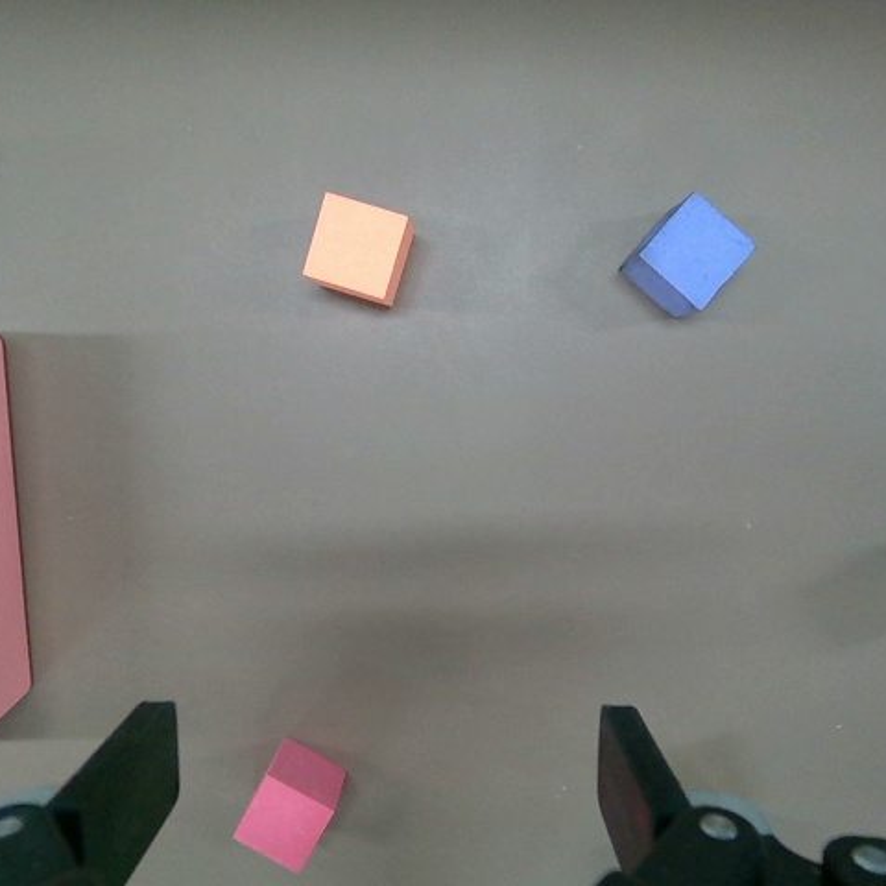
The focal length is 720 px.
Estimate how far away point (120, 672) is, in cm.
59.1
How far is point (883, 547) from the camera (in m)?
0.567
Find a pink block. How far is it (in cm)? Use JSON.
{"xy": [292, 807], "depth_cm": 53.8}
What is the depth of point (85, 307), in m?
0.563
